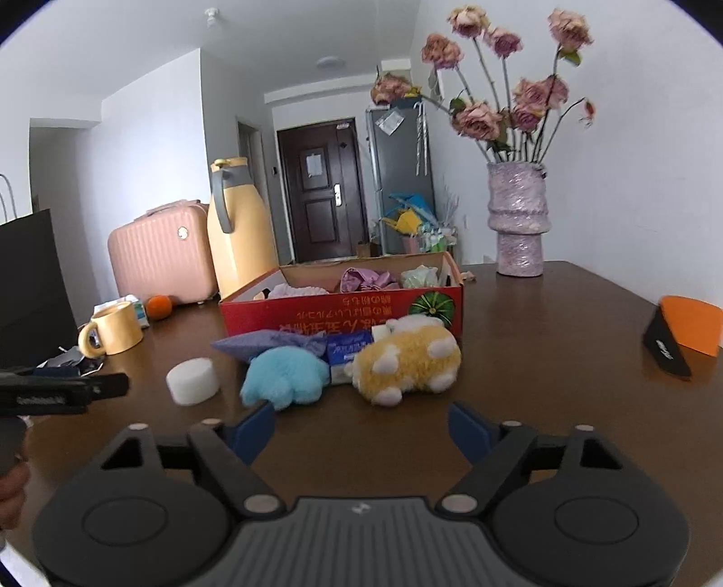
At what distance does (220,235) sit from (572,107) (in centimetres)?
86.0

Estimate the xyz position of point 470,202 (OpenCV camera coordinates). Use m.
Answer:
(0.610, -0.687, 1.747)

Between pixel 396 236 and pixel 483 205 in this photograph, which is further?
pixel 396 236

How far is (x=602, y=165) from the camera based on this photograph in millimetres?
525

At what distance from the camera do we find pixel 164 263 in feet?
2.250

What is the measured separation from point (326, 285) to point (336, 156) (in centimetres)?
447.5

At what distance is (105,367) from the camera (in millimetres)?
456

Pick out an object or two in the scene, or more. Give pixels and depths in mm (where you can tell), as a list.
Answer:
- orange wedge (687, 332)
- white foam puck (193, 379): 332 mm
- purple-grey pouch (267, 341): 372 mm
- light blue plush (287, 377): 318 mm
- red cardboard box (344, 312): 420 mm

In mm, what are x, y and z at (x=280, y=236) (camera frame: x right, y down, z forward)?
(-1150, -1230, 4546)

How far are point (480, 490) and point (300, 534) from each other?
40 millimetres

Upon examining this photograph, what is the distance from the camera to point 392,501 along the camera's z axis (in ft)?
0.201

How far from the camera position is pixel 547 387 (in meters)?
0.291

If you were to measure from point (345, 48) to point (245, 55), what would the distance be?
107.4 centimetres

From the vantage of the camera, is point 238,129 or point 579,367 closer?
point 579,367

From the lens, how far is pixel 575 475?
6.2cm

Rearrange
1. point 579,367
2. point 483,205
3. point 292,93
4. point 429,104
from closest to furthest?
point 579,367 < point 483,205 < point 429,104 < point 292,93

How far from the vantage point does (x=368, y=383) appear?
0.296 m

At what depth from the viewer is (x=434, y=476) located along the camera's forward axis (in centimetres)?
21.7
